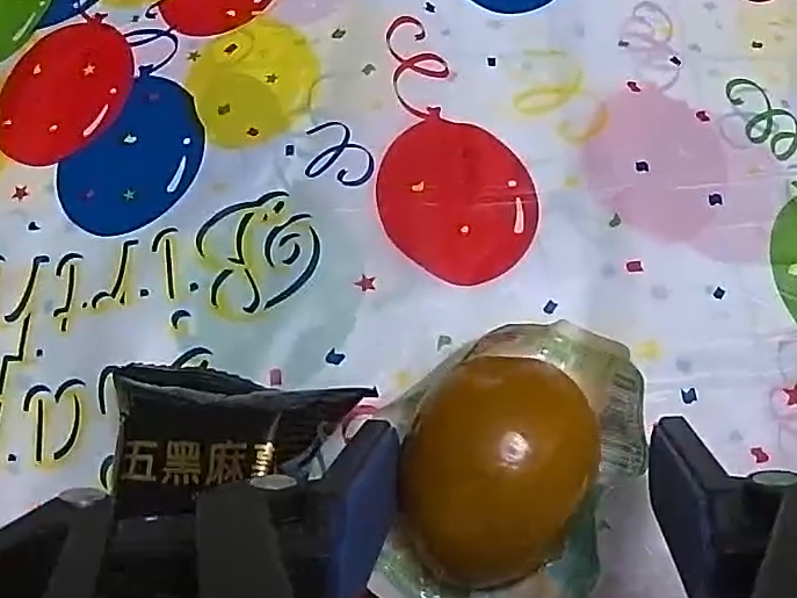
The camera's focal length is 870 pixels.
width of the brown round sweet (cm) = 3.1
